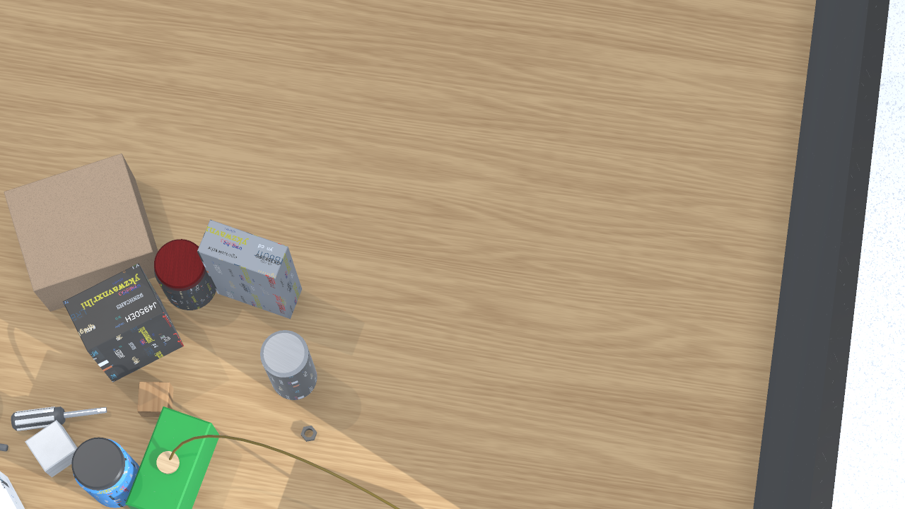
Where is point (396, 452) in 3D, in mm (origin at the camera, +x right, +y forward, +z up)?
(-64, 2408, -227)

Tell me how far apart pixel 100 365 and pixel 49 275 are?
11.9 cm

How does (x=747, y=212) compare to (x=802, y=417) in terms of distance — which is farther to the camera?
(x=747, y=212)

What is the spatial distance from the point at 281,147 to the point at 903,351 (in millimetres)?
1147

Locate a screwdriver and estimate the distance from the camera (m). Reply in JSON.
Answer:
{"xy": [47, 417], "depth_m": 2.402}

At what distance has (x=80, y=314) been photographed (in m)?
2.286

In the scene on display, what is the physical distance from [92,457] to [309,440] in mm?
260

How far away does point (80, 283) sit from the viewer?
2393 mm

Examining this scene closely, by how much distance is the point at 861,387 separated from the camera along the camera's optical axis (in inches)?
124.69

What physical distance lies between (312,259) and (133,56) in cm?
33.6

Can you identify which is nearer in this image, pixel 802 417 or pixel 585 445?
pixel 802 417

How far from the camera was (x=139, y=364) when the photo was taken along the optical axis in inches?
95.32

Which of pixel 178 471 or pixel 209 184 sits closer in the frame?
pixel 178 471

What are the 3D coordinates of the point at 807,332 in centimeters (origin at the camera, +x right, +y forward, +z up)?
(35.8, 212.0, -7.9)

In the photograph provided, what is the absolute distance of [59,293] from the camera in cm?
240.0

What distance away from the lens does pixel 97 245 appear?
2376 millimetres

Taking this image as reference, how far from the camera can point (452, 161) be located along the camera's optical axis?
2.500 metres

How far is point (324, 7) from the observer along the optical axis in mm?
2554
